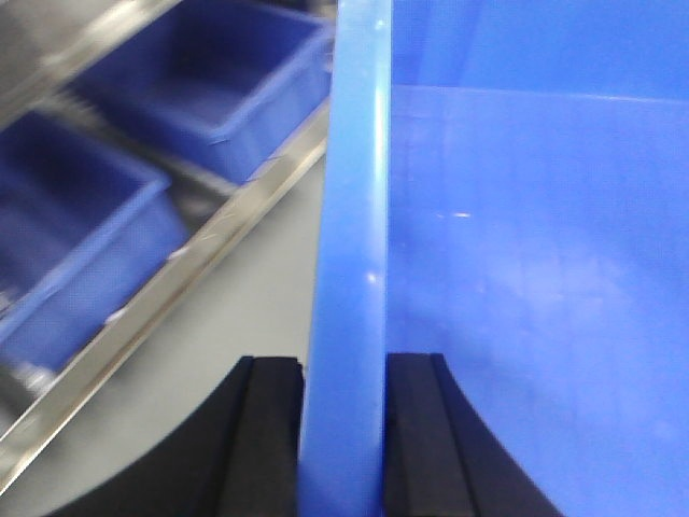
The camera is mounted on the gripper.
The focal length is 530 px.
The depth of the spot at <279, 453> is 85 mm.
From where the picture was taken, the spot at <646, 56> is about 298 mm away.
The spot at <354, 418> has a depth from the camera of 91 mm.
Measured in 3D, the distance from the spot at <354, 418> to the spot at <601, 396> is 213 mm.
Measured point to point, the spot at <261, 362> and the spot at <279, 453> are 23 mm apart.
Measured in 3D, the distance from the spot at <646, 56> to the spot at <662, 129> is 49 mm.
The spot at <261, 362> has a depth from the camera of 106 mm.
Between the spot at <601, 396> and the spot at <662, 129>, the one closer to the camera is the spot at <601, 396>.
